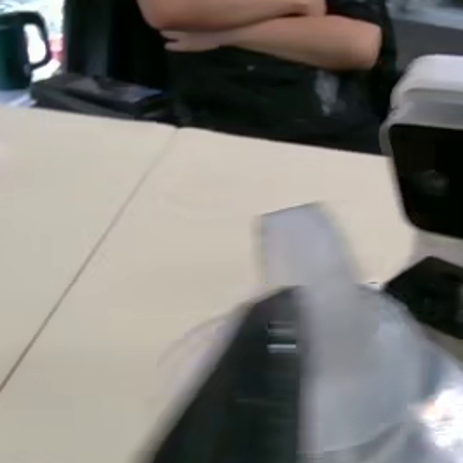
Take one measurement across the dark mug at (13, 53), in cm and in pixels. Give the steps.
Actual size ≈ 13.7 cm
Edges: (7, 12), (19, 89)
Apparent size = √((19 - 7)² + (89 - 12)²) = 78 px
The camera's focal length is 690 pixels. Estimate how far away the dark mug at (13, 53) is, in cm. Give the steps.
Distance = focal length × actual size / apparent size = 690 × 13.7 / 78 = 121.2 cm
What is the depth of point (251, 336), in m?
0.084
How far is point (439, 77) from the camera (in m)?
0.182
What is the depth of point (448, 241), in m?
0.206
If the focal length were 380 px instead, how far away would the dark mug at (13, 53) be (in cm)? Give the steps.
Distance = focal length × actual size / apparent size = 380 × 13.7 / 78 = 66.7 cm
